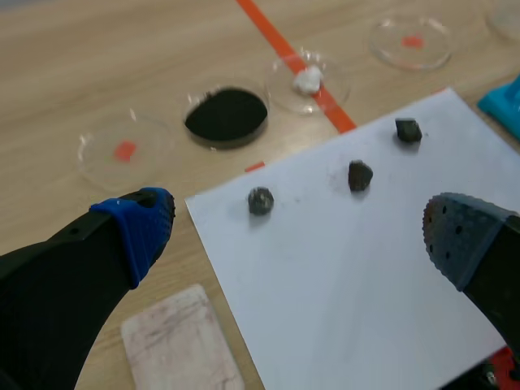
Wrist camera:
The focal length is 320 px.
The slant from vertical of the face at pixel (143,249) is 8°.
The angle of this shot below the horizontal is 61°.
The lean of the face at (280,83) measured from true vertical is 90°.
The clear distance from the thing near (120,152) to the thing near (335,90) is 10.9cm.
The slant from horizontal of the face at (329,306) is 1°.
